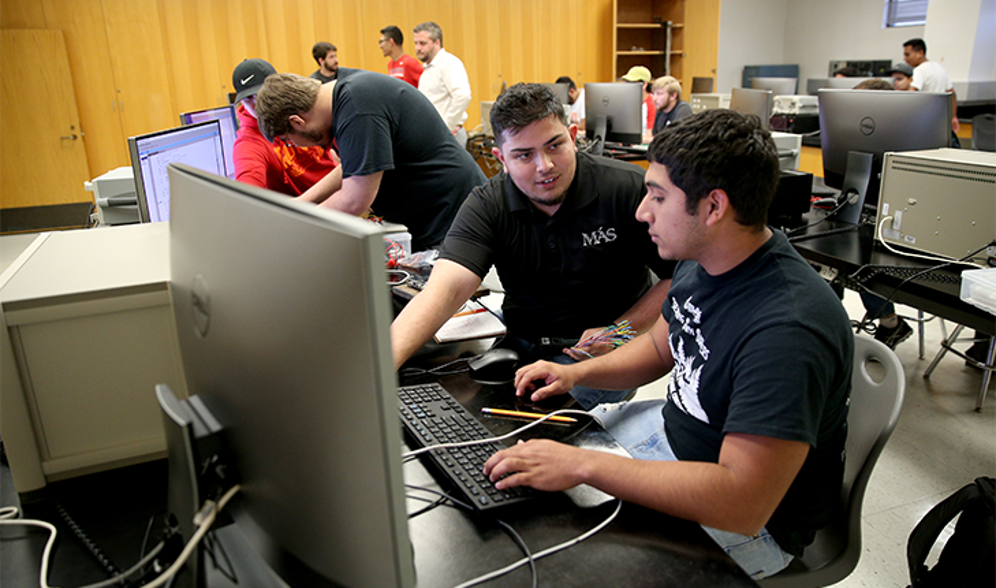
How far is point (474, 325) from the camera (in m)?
1.648
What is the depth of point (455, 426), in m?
1.106
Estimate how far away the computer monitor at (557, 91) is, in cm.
613.7
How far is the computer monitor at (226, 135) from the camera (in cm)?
311.3
